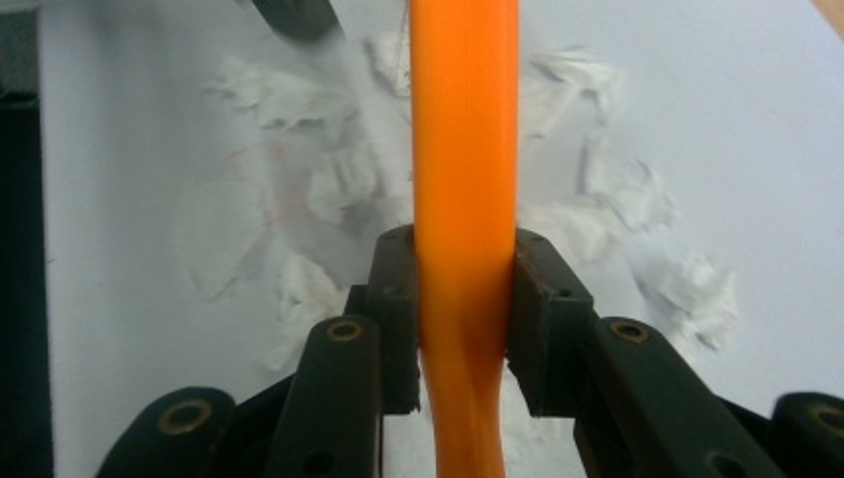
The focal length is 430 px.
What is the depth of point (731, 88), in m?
0.274
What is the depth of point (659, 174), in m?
0.244
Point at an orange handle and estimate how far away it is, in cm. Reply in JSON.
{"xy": [464, 30], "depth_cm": 7.9}
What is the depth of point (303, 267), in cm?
19.7
